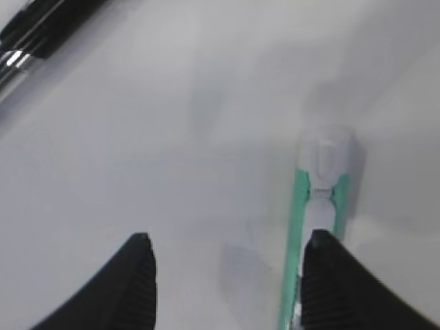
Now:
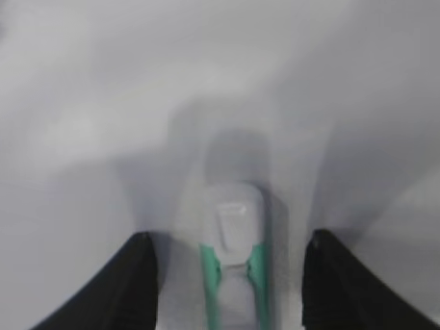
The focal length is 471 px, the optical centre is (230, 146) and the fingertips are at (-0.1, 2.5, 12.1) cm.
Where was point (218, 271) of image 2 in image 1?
[308, 192]
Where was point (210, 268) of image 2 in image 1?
[302, 189]
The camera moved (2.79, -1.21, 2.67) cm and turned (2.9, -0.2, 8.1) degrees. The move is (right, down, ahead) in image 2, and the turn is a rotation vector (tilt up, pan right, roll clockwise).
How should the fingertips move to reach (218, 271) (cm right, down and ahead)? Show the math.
Match in image 1: (308, 192)
Lens distortion: small
With the camera's turn undone = (308, 192) rotated by (-2.9, 0.2, -8.1) degrees = (318, 204)
Parallax in x = 318 - 218 = 100 px
Pixels from centre = 318 - 230 = 88 px
Depth = (focal length × move right - pixels from centre × move ahead) / parallax = (471 × 2.79 - 88 × 2.67) / 100 = (1314.09 - 234.96) / 100 = 1079.13 / 100 = 10.8 cm
Right of the camera = (x - centre x) × depth / focal length = (218 - 230) × 10.8 / 471 = -0.3 cm
Down from the camera = (y - centre y) × depth / focal length = (271 - 146) × 10.8 / 471 = 2.9 cm
Offset = (right, down, depth) - fingertips = (-0.3, 2.9, 10.8) - (-0.1, 2.5, 12.1) = (-0.2, 0.4, -1.3) cm
Between the fingers? yes
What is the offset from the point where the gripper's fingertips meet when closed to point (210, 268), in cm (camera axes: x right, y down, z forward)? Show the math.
Match in image 1: (302, 189)
Lens distortion: small
With the camera's turn undone = (302, 189) rotated by (-2.9, 0.2, -8.1) degrees = (311, 202)
Parallax in x = 311 - 210 = 101 px
Pixels from centre = 311 - 230 = 81 px
Depth = (focal length × move right - pixels from centre × move ahead) / parallax = (471 × 2.79 - 81 × 2.67) / 101 = (1314.09 - 216.27) / 101 = 1097.82 / 101 = 10.9 cm
Right of the camera = (x - centre x) × depth / focal length = (210 - 230) × 10.9 / 471 = -0.5 cm
Down from the camera = (y - centre y) × depth / focal length = (268 - 146) × 10.9 / 471 = 2.8 cm
Offset = (right, down, depth) - fingertips = (-0.5, 2.8, 10.9) - (-0.1, 2.5, 12.1) = (-0.4, 0.3, -1.2) cm
Between the fingers? yes
